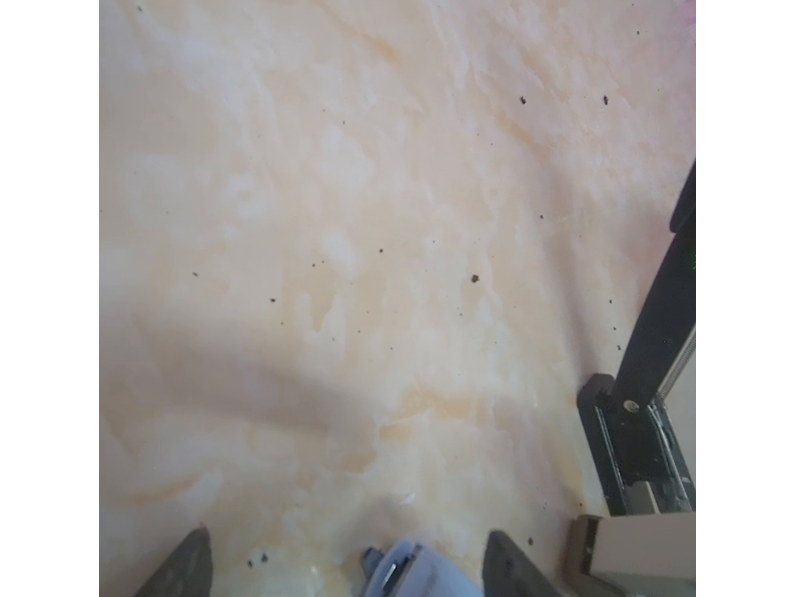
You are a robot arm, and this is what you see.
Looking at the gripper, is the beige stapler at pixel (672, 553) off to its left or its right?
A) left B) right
B
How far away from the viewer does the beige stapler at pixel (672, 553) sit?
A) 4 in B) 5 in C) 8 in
B
